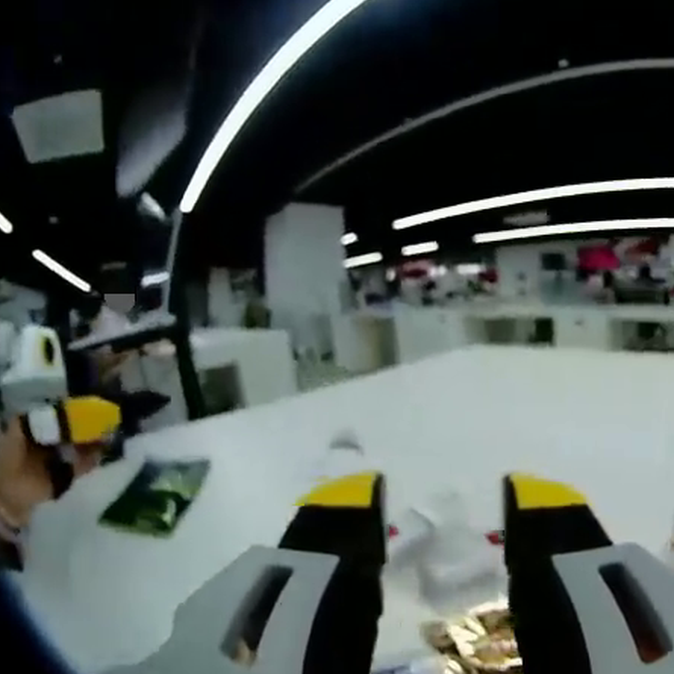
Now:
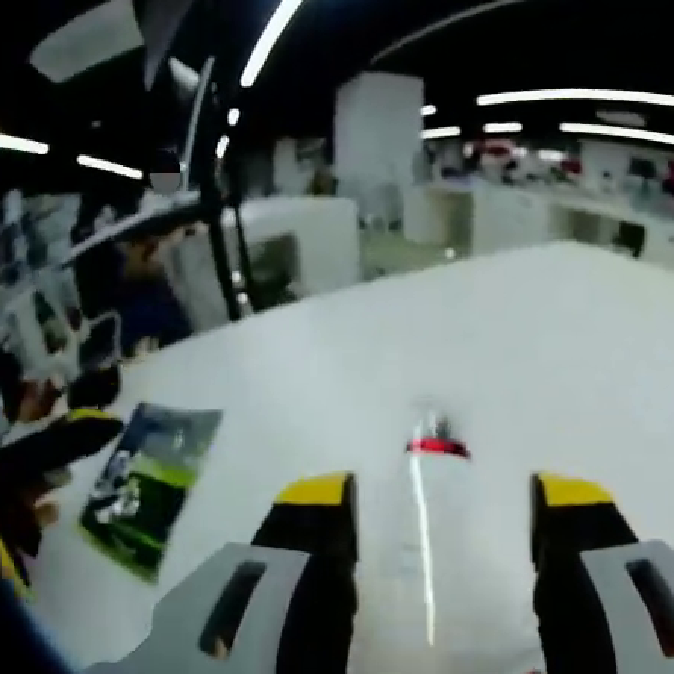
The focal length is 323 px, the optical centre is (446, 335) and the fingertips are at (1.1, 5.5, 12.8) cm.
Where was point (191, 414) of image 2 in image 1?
[187, 462]
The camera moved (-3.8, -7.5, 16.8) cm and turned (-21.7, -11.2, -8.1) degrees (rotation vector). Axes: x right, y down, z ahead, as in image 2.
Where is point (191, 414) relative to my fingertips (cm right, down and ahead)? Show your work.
Match in image 1: (187, 462)
Lens distortion: too large to triangulate
Depth ≈ 22.1 cm
Right of the camera ≈ -23.4 cm
Down from the camera ≈ 7.2 cm
Offset = (right, down, depth) - fingertips = (-23.4, 7.2, 22.1) - (1.1, 5.5, 12.8) = (-24.5, 1.7, 9.3) cm
Between the fingers? no
